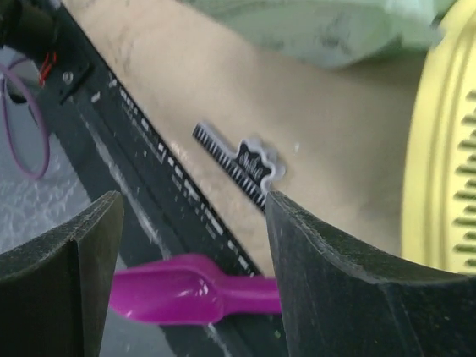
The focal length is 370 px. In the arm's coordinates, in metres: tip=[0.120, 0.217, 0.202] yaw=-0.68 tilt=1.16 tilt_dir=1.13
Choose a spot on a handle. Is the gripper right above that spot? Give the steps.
Handle: at (252, 297)
Where the gripper would land: (304, 216)
Error right in the image ≈ -0.036 m
Error up in the image ≈ -0.062 m
Image right, in the arm's axes = (cos(yaw), sin(yaw)) = (cos(-0.68), sin(-0.68)) = (0.778, -0.629)
Image up, in the arm's axes = (-sin(yaw), cos(yaw)) = (0.629, 0.778)
Move = error right × image right + error up × image up = -0.036 × (0.778, -0.629) + (-0.062) × (0.629, 0.778) = (-0.067, -0.026) m
New position = tip + move = (0.120, 0.217) + (-0.067, -0.026) = (0.053, 0.191) m
Length of the move = √((-0.067)² + (-0.026)²) = 0.072 m
Lined up (within 0.02 m)? 0.072 ≥ 0.02, so no
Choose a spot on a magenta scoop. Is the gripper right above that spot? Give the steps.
Magenta scoop: at (177, 291)
Where the gripper would land: (304, 216)
Error right in the image ≈ -0.106 m
Error up in the image ≈ -0.063 m
Image right, in the arm's axes = (cos(yaw), sin(yaw)) = (cos(-0.68), sin(-0.68)) = (0.778, -0.629)
Image up, in the arm's axes = (-sin(yaw), cos(yaw)) = (0.629, 0.778)
Move = error right × image right + error up × image up = -0.106 × (0.778, -0.629) + (-0.063) × (0.629, 0.778) = (-0.122, 0.018) m
New position = tip + move = (0.120, 0.217) + (-0.122, 0.018) = (-0.002, 0.235) m
Length of the move = √((-0.122)² + 0.018²) = 0.123 m
Lined up (within 0.02 m)? 0.123 ≥ 0.02, so no
